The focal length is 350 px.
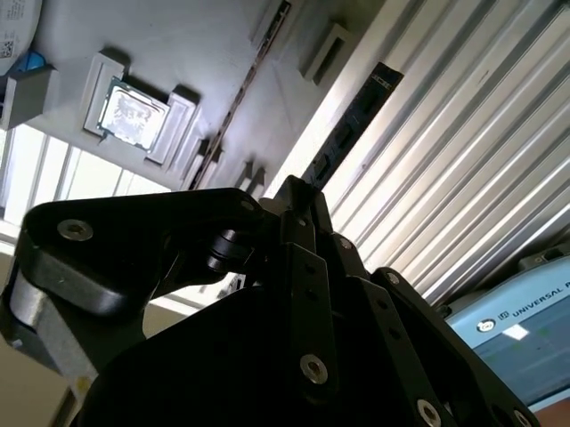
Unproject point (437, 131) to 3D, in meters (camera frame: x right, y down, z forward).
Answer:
(0.114, -0.061, 0.260)

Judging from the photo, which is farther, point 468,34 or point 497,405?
point 468,34

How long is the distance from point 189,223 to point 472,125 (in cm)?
24.5

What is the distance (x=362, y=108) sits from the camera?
0.436 ft

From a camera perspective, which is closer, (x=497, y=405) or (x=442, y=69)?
(x=497, y=405)

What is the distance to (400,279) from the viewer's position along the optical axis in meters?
0.116

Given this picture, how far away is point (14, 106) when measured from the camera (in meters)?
0.198

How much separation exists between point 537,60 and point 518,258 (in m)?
0.183

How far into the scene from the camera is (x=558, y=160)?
0.278 meters

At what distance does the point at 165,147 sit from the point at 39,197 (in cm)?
12.1

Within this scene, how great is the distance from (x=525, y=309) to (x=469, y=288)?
0.164ft

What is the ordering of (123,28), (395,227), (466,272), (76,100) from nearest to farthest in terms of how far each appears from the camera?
(123,28) → (76,100) → (395,227) → (466,272)

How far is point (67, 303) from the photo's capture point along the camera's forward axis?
0.068 metres

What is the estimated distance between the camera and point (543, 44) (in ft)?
0.758

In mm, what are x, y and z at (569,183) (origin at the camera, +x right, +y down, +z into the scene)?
(238, -24, 290)

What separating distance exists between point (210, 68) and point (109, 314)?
0.193 meters

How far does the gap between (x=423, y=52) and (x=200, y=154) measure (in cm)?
16.5

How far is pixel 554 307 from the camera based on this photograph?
318mm

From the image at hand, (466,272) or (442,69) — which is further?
(466,272)

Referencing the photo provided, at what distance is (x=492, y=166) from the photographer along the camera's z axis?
27.8cm

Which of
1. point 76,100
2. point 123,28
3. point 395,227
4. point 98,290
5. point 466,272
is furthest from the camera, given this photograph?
point 466,272

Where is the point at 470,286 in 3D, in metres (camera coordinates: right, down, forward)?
(0.186, 0.074, 0.349)

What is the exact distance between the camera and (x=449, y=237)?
313 millimetres
